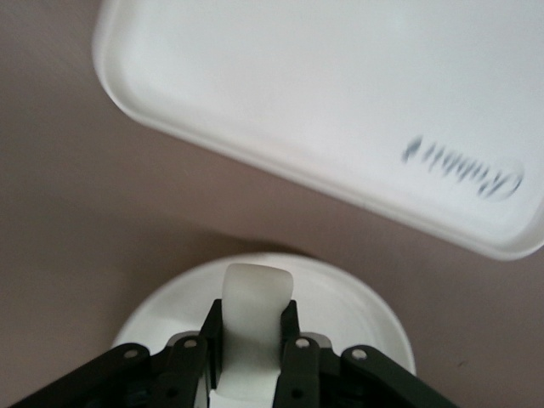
If I'm looking through this camera, how far away is pixel (283, 93)? Report lengths in millimetres. Leave out the unit.
194

Work out how far the plate near (348, 301) is from the camera's viewpoint. Report lengths in millimetres. Leave out the unit.
216

Depth reading at pixel (376, 95)? Report lengths in millimetres. Leave out the unit.
200

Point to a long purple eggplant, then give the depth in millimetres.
long purple eggplant not visible

